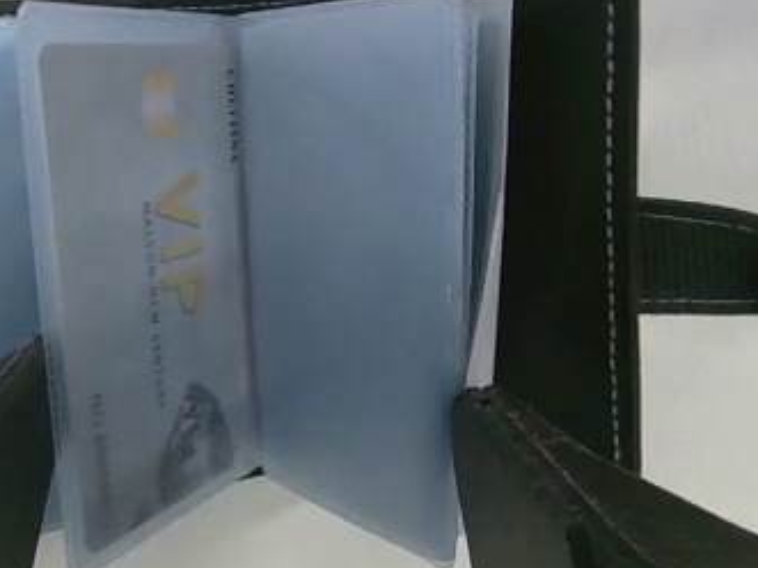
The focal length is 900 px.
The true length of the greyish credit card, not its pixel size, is 0.084 m.
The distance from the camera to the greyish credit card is 0.156 m.
